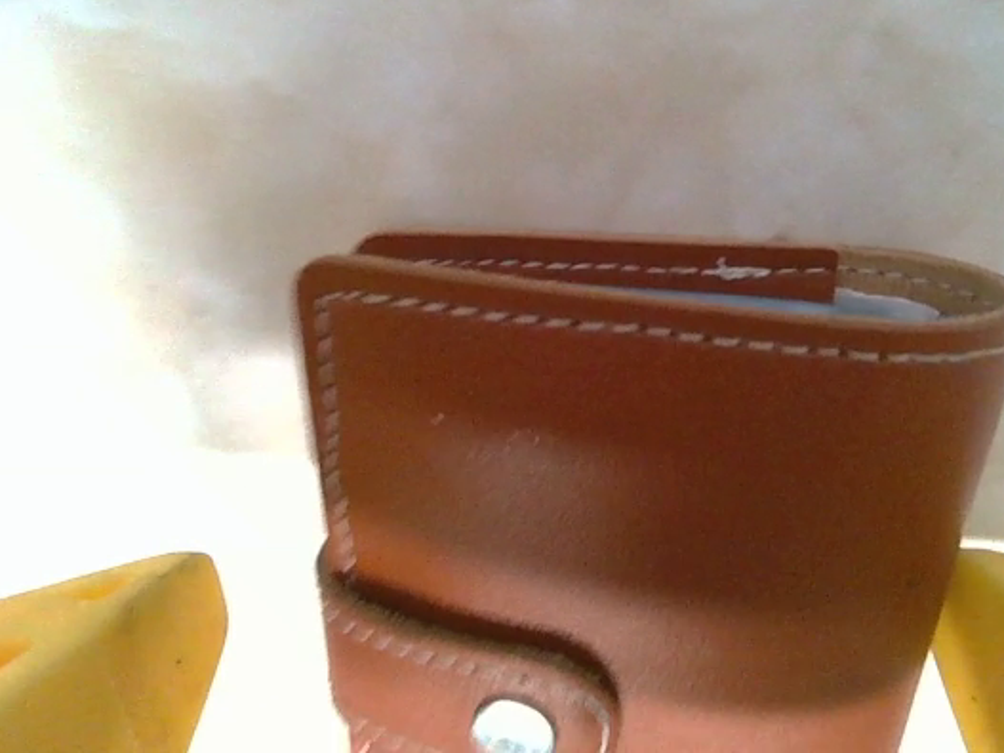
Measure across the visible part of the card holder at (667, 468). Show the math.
Real size ≈ 7.1 cm
Opposite edges: (322, 493), (972, 493)
Apparent size = 972 − 322 = 650 px
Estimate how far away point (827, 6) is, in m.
0.079
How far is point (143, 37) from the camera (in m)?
0.088
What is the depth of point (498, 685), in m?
0.087
